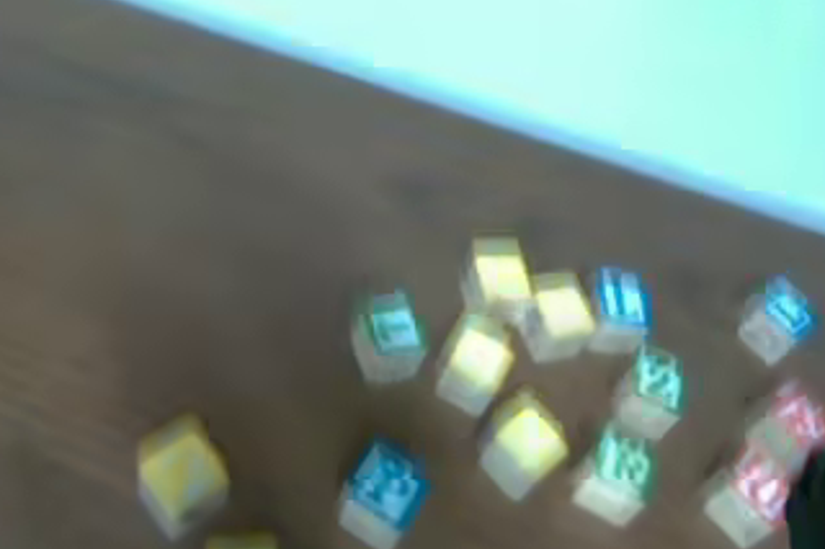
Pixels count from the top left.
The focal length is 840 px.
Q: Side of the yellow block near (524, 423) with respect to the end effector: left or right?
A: Right
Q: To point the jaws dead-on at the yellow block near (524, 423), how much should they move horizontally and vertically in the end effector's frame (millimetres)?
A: Right: 75 millimetres, down: 222 millimetres
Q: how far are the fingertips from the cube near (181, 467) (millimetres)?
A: 311 millimetres
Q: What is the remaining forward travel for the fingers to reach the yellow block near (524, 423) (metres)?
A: 0.27 metres
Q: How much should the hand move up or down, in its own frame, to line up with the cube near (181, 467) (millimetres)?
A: Down: 204 millimetres
